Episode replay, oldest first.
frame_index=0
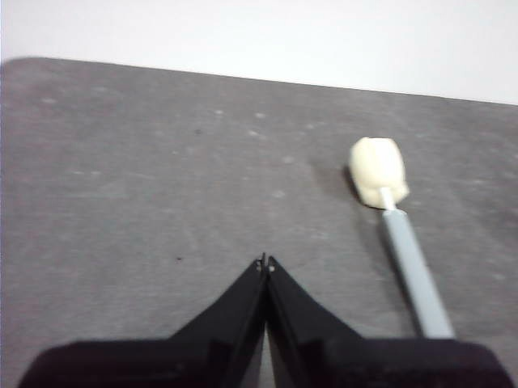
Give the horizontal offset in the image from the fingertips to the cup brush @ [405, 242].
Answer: 4.8 inches right, approximately.
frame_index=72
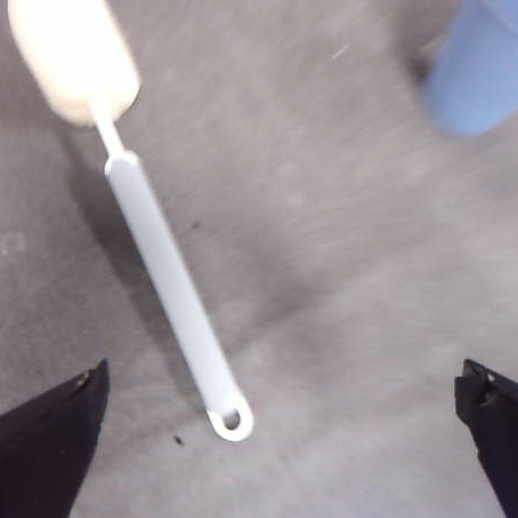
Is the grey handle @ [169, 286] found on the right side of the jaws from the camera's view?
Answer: No.
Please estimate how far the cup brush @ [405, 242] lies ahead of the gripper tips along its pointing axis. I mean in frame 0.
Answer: 6.8 inches or so.
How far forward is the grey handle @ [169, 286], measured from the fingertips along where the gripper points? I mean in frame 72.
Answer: It's 4.7 inches.
